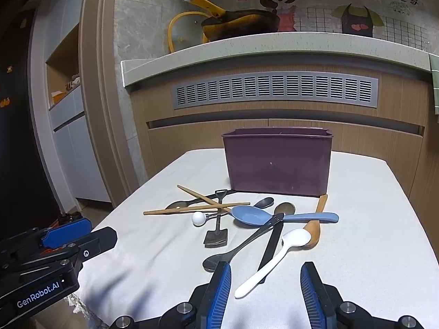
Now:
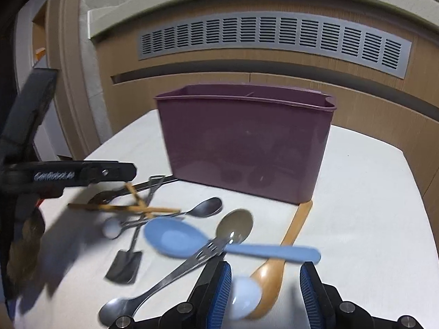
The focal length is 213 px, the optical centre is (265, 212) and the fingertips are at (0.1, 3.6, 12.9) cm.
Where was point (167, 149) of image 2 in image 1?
[229, 171]
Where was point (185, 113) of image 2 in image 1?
[240, 146]
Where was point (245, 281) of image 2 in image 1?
[300, 230]
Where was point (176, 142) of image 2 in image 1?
[235, 166]
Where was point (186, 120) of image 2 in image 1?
[241, 151]
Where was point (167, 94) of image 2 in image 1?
[227, 134]
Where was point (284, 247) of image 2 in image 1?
[318, 213]
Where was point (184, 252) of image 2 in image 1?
[258, 223]
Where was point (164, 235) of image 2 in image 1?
[243, 216]
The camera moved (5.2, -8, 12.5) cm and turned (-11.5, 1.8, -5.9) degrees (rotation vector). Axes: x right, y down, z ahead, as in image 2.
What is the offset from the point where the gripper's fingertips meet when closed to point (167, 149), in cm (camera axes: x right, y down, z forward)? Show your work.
In image 1: (229, 171)
Lens distortion: too large to triangulate
Estimated depth ≈ 21.5 cm
Right of the camera ≈ -11.0 cm
Down from the camera ≈ -7.1 cm
From the fingertips = (right, down, depth) - fingertips = (-11.0, -7.1, 21.5) - (0.1, 3.6, 12.9) = (-11.1, -10.7, 8.6) cm
Is that point where the fingertips would close? no
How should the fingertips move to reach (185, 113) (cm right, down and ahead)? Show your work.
In image 1: (240, 146)
Lens distortion: too large to triangulate
Estimated depth ≈ 17.9 cm
Right of the camera ≈ -7.7 cm
Down from the camera ≈ -9.6 cm
From the fingertips = (right, down, depth) - fingertips = (-7.7, -9.6, 17.9) - (0.1, 3.6, 12.9) = (-7.8, -13.2, 5.0) cm
Is that point where the fingertips would close? no
